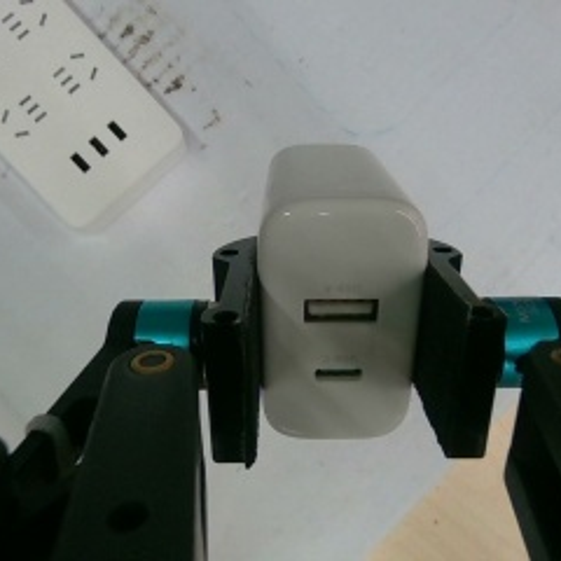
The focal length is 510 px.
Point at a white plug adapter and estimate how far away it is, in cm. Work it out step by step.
Position in the image: (342, 232)
Edges: (262, 292), (419, 292)
Size in the image = 419 - 262 = 157 px
Real size ≈ 3.1 cm
Distance = focal length · real size / size in the image = 510 · 3.1 / 157 = 10.1 cm
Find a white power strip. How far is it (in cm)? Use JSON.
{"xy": [8, 54], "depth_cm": 28.9}
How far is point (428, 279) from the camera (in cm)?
10.0
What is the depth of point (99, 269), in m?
0.318
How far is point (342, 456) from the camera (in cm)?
33.2
